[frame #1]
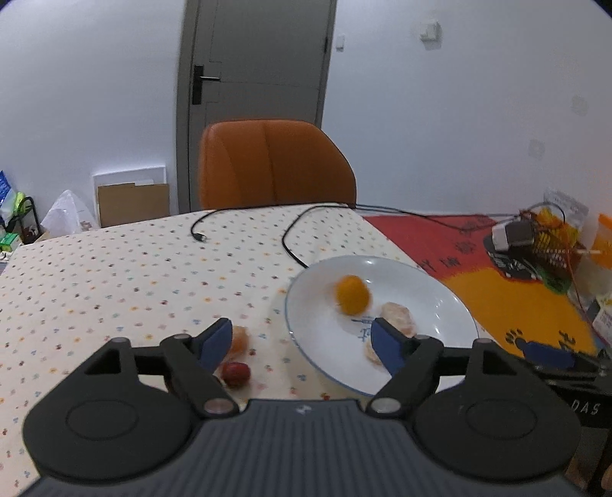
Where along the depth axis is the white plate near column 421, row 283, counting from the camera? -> 33.9 cm
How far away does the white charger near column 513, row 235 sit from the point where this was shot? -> 50.5 cm
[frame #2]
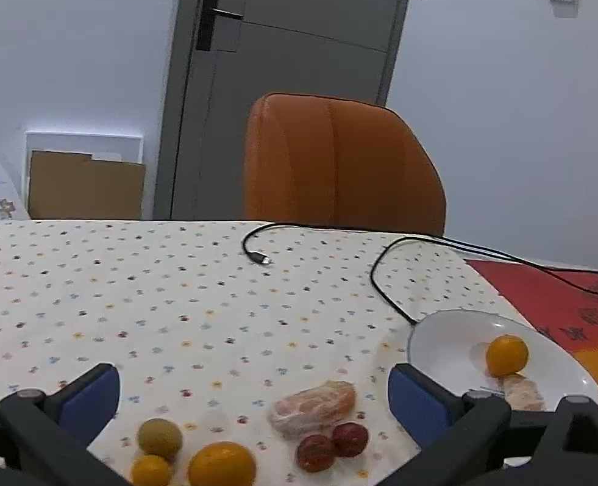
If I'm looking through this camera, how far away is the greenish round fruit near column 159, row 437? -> 24.5 cm
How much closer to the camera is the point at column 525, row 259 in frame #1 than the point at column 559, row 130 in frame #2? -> 50.6 cm
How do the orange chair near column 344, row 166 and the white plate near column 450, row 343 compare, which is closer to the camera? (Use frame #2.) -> the white plate
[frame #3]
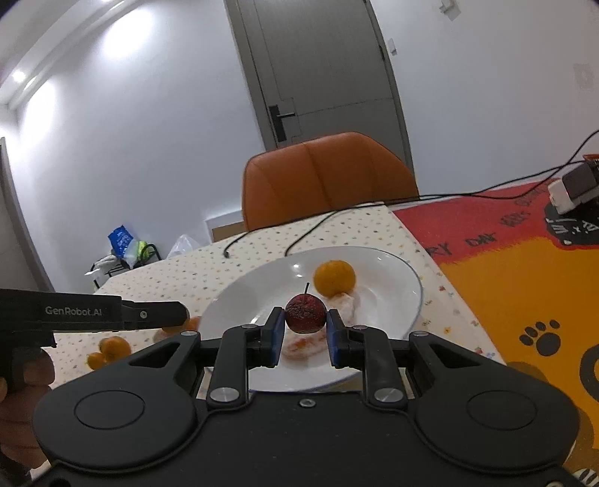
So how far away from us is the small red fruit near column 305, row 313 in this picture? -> 13.5 cm
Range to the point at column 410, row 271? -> 24.5 cm
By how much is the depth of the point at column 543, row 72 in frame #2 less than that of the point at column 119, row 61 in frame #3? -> 27.2 cm
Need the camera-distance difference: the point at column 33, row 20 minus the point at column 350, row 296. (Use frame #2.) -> 80.8 cm
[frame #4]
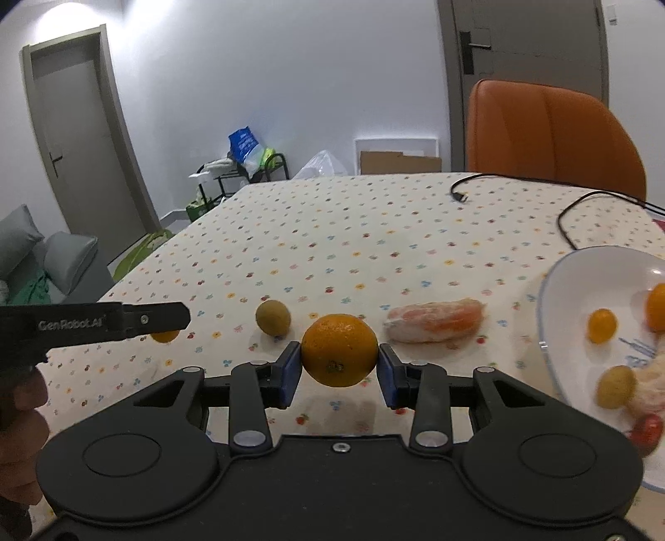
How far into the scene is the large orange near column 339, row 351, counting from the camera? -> 12.4 cm
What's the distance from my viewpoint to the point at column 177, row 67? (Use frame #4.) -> 164.2 cm
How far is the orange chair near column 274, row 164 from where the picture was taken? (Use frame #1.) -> 71.8 cm
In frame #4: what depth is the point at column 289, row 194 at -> 47.8 cm
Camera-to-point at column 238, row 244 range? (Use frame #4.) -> 36.6 cm
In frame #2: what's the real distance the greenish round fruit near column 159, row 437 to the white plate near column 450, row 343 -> 27.9 cm
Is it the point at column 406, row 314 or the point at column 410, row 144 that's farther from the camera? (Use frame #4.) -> the point at column 410, row 144
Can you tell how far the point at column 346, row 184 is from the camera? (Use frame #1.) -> 79.5 cm
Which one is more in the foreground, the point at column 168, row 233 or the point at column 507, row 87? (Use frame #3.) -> the point at column 507, row 87
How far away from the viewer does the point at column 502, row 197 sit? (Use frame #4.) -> 36.5 cm
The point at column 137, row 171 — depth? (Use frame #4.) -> 216.3 cm
